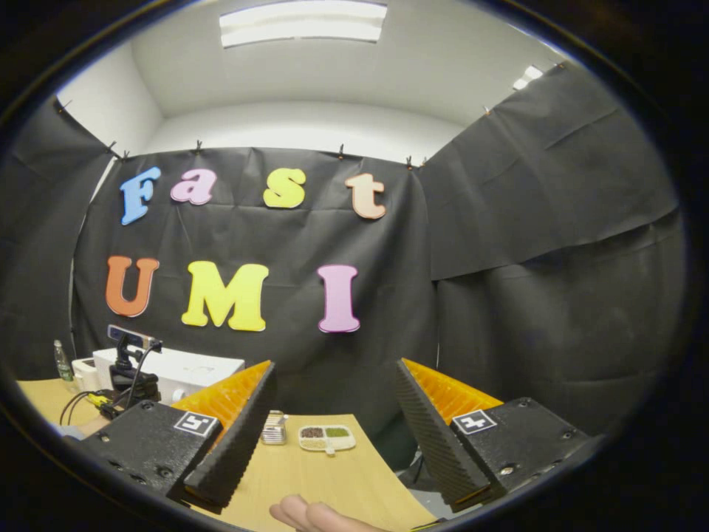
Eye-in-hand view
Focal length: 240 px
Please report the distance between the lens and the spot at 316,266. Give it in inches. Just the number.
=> 39.4
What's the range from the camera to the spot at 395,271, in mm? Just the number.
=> 1068
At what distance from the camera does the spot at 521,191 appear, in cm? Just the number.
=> 62.0
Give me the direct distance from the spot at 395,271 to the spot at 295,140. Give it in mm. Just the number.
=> 1090
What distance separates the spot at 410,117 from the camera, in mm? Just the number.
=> 1711
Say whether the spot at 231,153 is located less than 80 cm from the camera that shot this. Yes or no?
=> no
